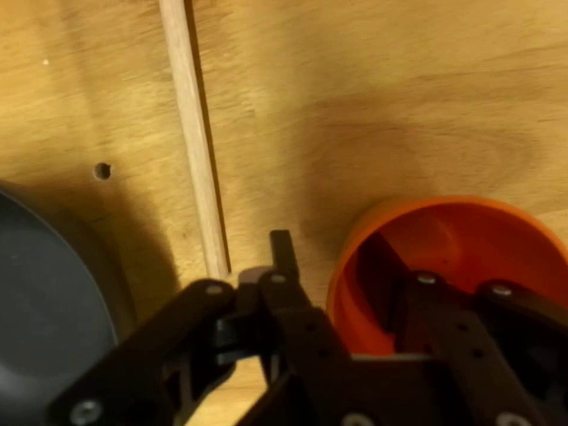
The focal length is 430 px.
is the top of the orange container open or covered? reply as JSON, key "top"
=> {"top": "open"}
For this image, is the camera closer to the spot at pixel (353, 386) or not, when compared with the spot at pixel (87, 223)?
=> Yes
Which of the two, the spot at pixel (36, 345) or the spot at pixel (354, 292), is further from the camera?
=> spot at pixel (36, 345)
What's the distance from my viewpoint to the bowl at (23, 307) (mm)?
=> 250
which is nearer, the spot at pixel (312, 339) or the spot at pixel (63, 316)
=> spot at pixel (312, 339)
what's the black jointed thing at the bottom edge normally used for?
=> Gripping and picking up objects
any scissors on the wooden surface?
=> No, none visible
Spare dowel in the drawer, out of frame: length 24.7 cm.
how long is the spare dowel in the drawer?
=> The spare dowel is 24.7 cm long.
